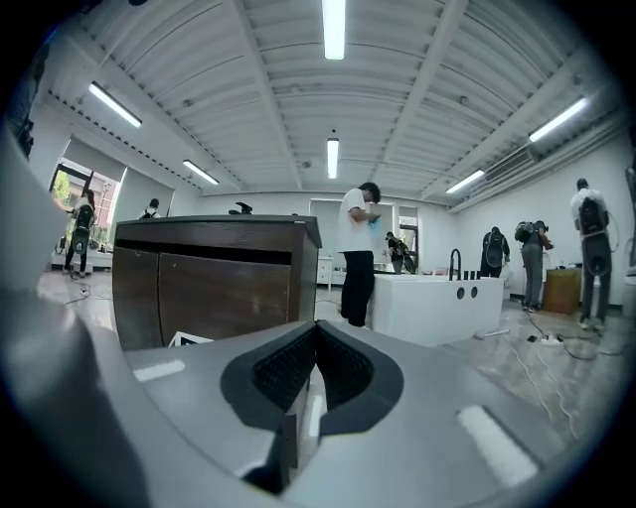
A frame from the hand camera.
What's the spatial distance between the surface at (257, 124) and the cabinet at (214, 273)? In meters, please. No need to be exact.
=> approximately 2.9 m
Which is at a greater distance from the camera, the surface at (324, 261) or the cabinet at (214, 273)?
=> the surface at (324, 261)
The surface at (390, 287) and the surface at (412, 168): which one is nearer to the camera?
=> the surface at (390, 287)
